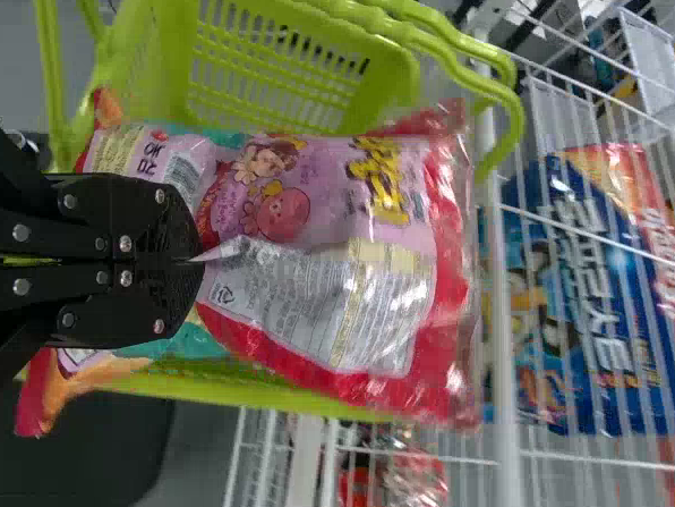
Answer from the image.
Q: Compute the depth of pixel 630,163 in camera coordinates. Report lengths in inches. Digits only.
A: 16.9
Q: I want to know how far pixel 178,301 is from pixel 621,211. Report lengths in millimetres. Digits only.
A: 407
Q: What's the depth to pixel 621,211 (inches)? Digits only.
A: 15.9
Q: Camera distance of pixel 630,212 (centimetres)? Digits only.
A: 40.4
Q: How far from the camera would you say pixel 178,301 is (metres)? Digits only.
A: 0.163
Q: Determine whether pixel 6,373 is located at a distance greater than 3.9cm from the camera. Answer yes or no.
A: yes
